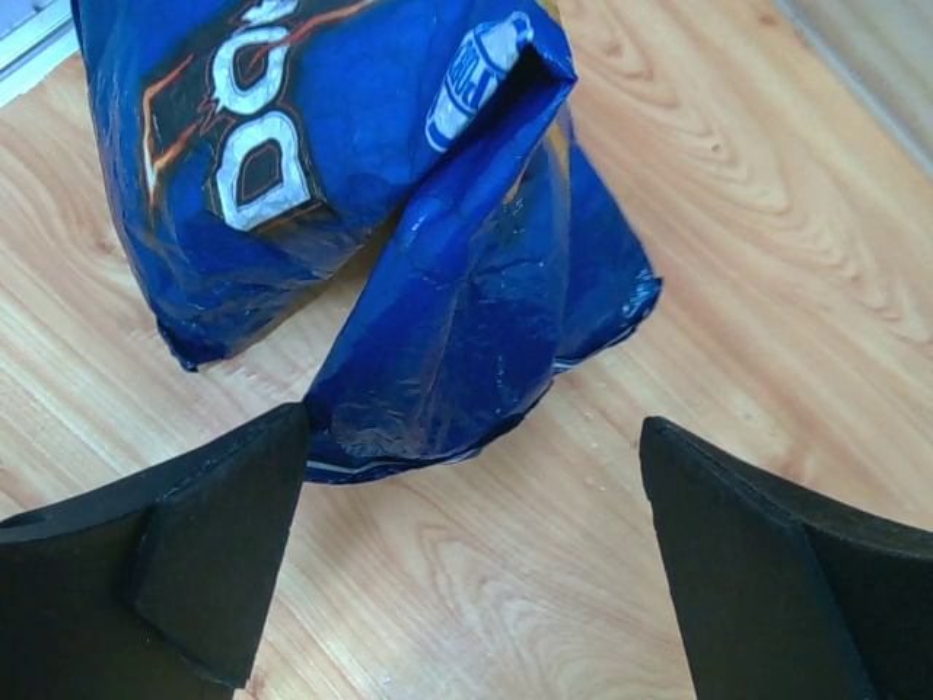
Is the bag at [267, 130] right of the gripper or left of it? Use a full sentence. Aligning the TCP with the bag at [267, 130] requires a shift to the left.
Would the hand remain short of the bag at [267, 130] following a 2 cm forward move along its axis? yes
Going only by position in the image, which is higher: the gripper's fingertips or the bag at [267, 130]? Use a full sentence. The bag at [267, 130] is higher in the image.
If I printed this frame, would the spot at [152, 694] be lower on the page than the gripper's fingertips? Yes.
